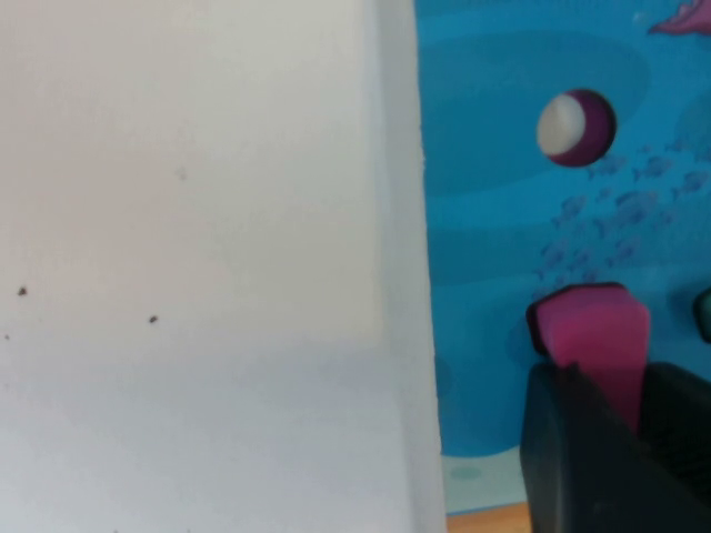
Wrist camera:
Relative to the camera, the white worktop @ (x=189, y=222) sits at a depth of 0.12 meters.
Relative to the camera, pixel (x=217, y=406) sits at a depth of 0.13 meters.
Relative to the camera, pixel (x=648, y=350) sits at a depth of 0.11 meters.
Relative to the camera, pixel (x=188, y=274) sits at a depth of 0.13 meters.
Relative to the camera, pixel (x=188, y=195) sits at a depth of 0.12 meters.
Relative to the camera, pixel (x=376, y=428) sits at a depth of 0.13 meters.
